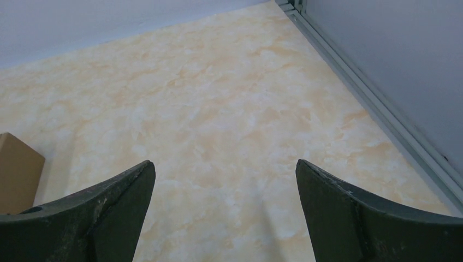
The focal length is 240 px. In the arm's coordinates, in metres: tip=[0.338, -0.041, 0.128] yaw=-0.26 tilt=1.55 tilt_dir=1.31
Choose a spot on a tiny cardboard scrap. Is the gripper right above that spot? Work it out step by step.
Tiny cardboard scrap: at (21, 161)
Going straight down, the gripper lands at: (241, 223)
Error right in the picture ≈ -0.256 m
Error up in the picture ≈ 0.072 m
Picture right, in the arm's axes = (cos(yaw), sin(yaw)) = (cos(-0.26), sin(-0.26)) = (0.966, -0.257)
Picture up, in the arm's axes = (-sin(yaw), cos(yaw)) = (0.257, 0.966)
Move = error right × picture right + error up × picture up = -0.256 × (0.966, -0.257) + 0.072 × (0.257, 0.966) = (-0.229, 0.135) m
Target = tip + move = (0.338, -0.041) + (-0.229, 0.135) = (0.109, 0.094) m
Distance to move = √((-0.229)² + 0.135²) = 0.266 m
Lined up (within 0.02 m)? 0.266 ≥ 0.02, so no
